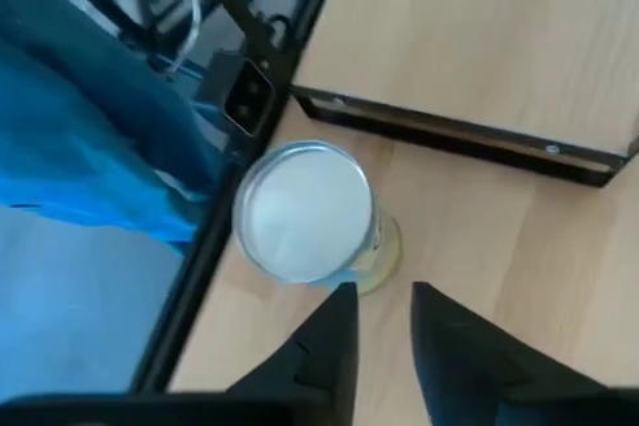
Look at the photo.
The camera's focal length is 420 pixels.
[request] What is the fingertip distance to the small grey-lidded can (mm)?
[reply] roughly 85 mm
